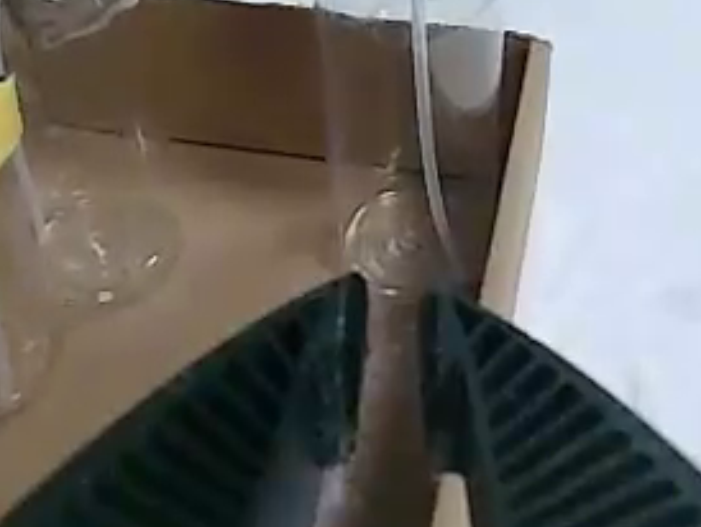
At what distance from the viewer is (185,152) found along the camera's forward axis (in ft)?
1.119

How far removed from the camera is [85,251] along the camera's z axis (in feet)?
1.041

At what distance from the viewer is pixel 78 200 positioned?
329 mm

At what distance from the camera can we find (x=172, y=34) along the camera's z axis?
0.311 m

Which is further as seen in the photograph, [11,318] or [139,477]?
[11,318]

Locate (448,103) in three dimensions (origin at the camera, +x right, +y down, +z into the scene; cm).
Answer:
(2.2, -3.5, 25.2)

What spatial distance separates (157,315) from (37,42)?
0.270ft

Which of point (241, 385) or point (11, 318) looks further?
point (11, 318)

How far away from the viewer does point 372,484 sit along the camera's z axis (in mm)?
266

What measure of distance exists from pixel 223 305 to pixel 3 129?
9.2 cm

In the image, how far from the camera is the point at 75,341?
299 mm

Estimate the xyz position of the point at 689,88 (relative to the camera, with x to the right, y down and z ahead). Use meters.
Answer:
(0.104, -0.054, 0.345)

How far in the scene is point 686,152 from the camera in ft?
1.073

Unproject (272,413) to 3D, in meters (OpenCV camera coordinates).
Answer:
(-0.007, 0.014, 0.116)

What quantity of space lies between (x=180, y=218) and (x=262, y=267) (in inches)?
1.20

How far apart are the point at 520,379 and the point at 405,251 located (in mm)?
172

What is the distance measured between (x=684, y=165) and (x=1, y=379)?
0.625ft

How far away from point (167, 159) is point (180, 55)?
0.037m

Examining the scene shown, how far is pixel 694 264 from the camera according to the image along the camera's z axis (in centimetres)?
30.0

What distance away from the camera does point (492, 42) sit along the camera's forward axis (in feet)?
0.820
